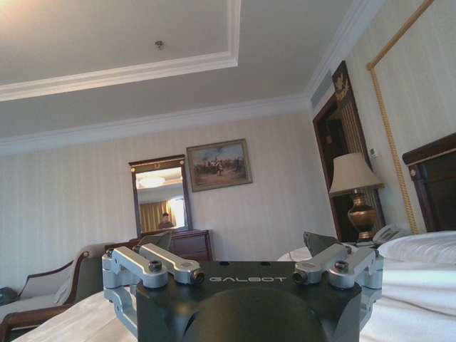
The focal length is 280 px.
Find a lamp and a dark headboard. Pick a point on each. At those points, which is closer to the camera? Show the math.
Lamp: pixel (353, 176), depth ≈ 212.5 cm
Dark headboard: pixel (431, 163), depth ≈ 160.3 cm
Comparison: 160.3 < 212.5
Answer: dark headboard
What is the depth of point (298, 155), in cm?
348.8
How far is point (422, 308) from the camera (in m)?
0.502
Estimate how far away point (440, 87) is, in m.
1.512
